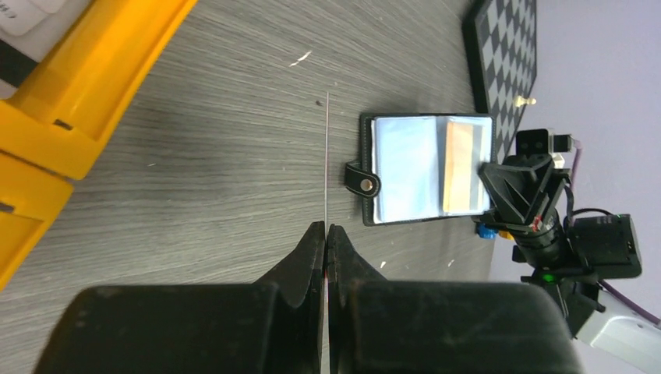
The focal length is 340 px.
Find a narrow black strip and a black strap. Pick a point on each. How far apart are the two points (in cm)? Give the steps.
Narrow black strip: at (17, 64), depth ≈ 12.3 cm
Black strap: at (361, 181), depth ≈ 29.3 cm
Gap in the image plane ≈ 14.8 cm
Depth gap = 29.3 − 12.3 = 17.0 cm
Total distance = √(gap in the image plane² + depth gap²) = √(14.8² + 17.0²) = 22.5 cm
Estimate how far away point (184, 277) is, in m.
0.199
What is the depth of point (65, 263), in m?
0.153
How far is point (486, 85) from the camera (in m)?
0.497
